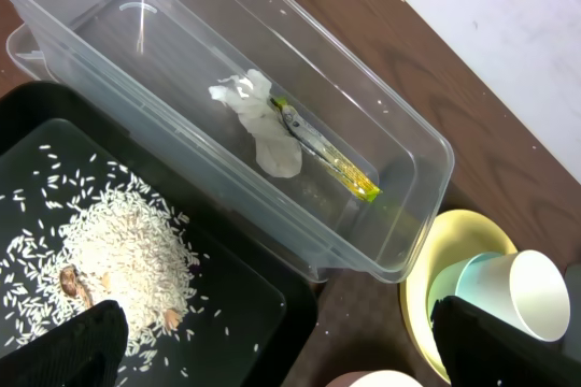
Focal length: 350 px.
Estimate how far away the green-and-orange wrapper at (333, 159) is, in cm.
32.4
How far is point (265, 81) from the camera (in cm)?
30.6
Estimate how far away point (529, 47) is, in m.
0.43
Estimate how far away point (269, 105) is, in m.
0.30
